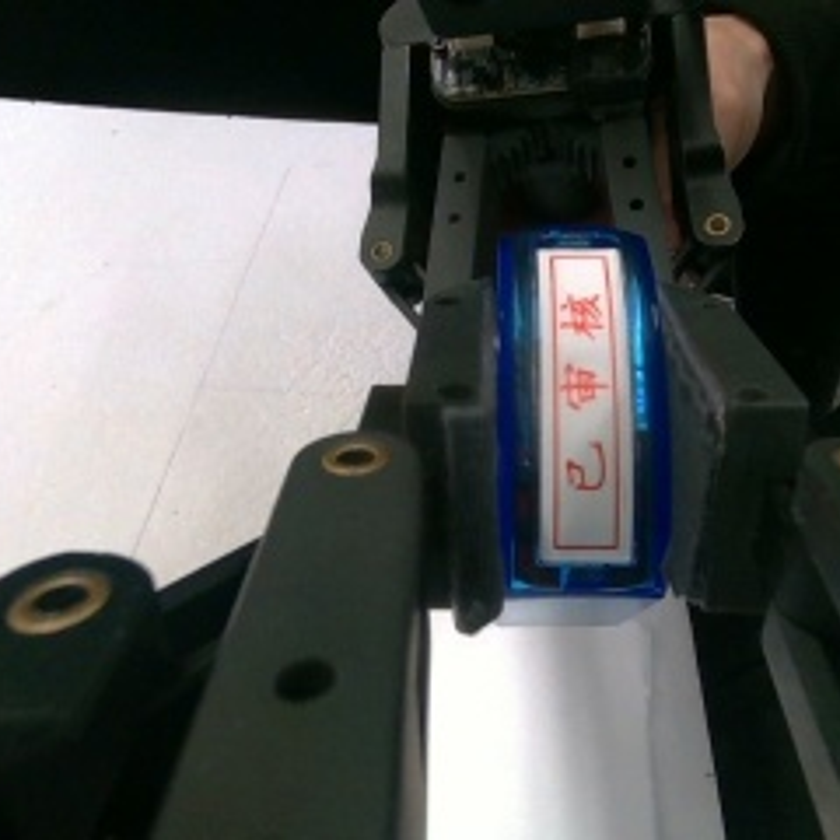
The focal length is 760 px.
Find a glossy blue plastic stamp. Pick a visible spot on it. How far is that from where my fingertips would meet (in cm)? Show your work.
Where the fingertips would meet: pixel (551, 387), depth ≈ 10.8 cm
Glossy blue plastic stamp: pixel (582, 365), depth ≈ 10.3 cm
Ahead = object depth - fingertip depth = 10.3 - 10.8 = -0.5 cm
Right of the fingertips ≈ 0.4 cm
Down from the fingertips ≈ -0.3 cm
Distance = √(ahead² + right² + down²) = √((-0.5)² + 0.4² + (-0.3)²) = 0.7 cm
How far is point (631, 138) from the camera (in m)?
0.167
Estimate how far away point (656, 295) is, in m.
0.111
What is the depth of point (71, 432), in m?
0.307
